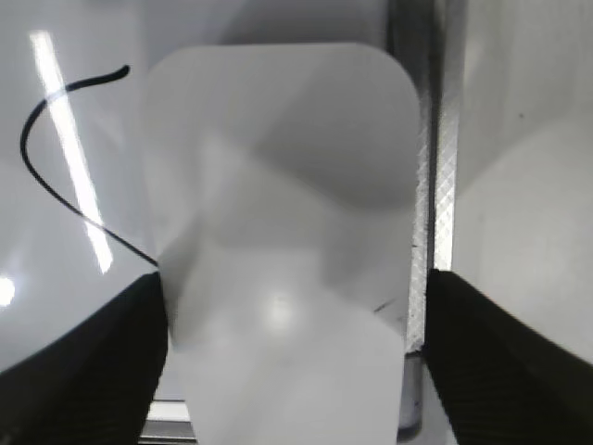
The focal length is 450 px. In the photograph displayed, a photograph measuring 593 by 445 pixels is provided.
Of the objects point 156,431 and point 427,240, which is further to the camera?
point 156,431

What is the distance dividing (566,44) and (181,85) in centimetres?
9.6

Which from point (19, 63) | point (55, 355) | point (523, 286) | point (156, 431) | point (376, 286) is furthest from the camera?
point (156, 431)

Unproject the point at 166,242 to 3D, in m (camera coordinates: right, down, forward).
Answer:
(-0.030, 0.008, 0.105)

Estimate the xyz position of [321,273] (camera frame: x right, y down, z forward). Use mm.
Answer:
(5, 15, 102)

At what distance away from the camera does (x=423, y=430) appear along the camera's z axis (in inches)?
6.24

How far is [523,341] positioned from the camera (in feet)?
0.275

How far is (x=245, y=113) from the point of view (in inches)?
3.65

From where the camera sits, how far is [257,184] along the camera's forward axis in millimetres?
97

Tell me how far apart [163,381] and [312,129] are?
0.409ft

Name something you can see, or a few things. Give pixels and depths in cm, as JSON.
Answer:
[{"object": "eraser", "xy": [278, 214], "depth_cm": 9.8}]

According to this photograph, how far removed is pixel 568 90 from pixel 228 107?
0.090 meters

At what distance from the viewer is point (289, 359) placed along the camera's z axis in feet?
0.377

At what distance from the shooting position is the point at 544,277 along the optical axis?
0.147 metres

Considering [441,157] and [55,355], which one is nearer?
[55,355]

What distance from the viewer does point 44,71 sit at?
0.408ft

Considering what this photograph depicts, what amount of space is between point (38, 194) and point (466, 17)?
13.2 cm

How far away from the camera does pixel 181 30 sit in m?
0.116
